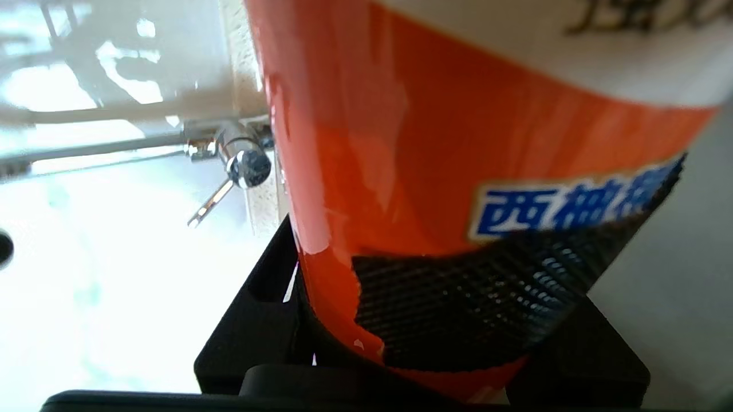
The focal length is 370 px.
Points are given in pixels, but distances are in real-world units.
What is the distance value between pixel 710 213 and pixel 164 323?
70.1 cm

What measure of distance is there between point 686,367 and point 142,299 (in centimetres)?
66.0

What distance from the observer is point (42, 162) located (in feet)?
1.150

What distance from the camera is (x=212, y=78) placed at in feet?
1.387

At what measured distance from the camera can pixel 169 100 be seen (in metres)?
0.418

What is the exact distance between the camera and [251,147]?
384mm

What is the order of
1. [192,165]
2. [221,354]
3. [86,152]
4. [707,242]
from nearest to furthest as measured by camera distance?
[221,354]
[707,242]
[86,152]
[192,165]

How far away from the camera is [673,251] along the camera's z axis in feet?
0.950

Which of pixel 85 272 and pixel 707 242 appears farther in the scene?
pixel 85 272

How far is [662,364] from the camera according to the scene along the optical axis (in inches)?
12.43

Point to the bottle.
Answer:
(401, 143)

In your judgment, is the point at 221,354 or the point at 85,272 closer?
the point at 221,354

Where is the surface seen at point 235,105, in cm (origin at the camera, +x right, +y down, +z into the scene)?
(-15.9, -12.6, 44.8)

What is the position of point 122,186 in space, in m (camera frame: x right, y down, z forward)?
(-0.305, -0.030, 0.462)

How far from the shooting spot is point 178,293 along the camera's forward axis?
23.30 inches

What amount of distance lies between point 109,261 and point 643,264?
2.039 ft

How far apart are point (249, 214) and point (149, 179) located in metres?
0.141

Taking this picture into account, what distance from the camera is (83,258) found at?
0.493m
